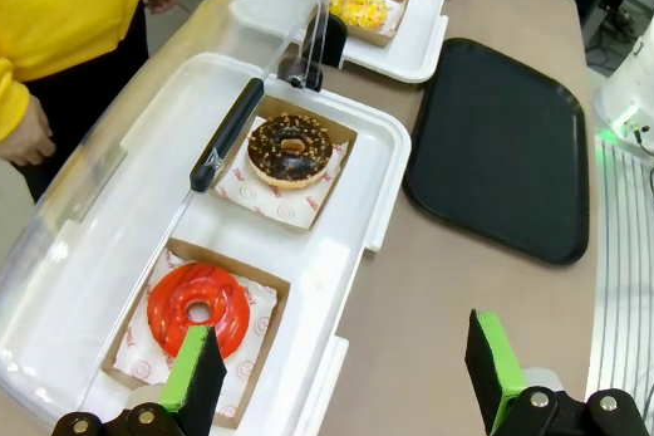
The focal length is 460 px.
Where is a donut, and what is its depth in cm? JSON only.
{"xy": [192, 283], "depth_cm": 39.0}
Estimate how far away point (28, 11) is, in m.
0.430
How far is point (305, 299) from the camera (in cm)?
43.6
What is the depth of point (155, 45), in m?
1.702
